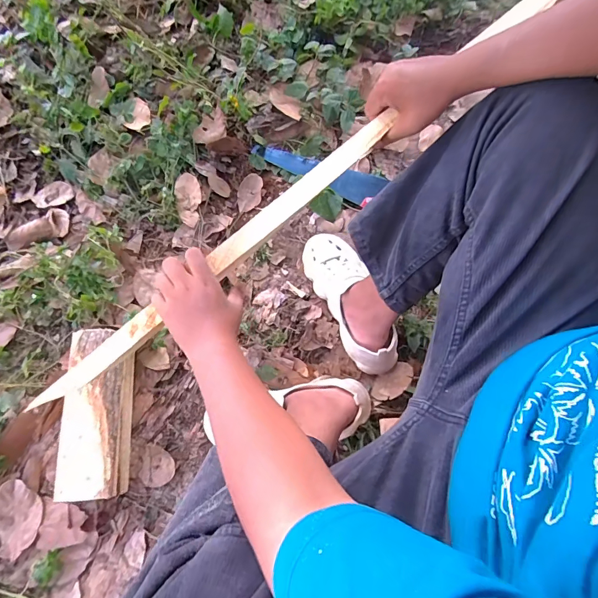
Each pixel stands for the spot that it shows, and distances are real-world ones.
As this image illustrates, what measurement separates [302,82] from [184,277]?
2.090ft

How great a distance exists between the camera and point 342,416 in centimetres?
59.6

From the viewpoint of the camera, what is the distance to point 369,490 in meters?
0.38

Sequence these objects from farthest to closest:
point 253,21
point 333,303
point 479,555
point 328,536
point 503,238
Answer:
point 253,21 > point 333,303 > point 503,238 > point 479,555 > point 328,536

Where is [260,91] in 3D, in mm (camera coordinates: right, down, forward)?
(-94, -497, 865)

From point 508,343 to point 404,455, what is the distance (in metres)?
0.16

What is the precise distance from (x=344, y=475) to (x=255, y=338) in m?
0.38

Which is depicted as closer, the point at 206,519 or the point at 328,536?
the point at 328,536

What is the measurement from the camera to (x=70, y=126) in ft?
2.55

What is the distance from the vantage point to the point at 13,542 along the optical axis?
0.64 meters

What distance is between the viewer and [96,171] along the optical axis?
0.79 meters

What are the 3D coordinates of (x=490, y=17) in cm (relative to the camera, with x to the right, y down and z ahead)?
(51.3, -76.5, 100.0)

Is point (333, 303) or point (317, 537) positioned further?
point (333, 303)

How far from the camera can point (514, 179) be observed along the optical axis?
39.9cm

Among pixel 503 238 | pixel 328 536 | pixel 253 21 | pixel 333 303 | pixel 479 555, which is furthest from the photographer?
pixel 253 21

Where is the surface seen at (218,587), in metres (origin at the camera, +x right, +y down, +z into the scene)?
(-0.065, 0.224, 0.316)

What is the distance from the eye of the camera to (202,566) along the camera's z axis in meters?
0.32

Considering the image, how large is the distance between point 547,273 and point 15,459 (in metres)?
0.85

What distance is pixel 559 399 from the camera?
0.29m

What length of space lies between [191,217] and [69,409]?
0.41m

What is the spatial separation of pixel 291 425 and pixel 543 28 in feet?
1.46

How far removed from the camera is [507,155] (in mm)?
402

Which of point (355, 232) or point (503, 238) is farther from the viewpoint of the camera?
point (355, 232)
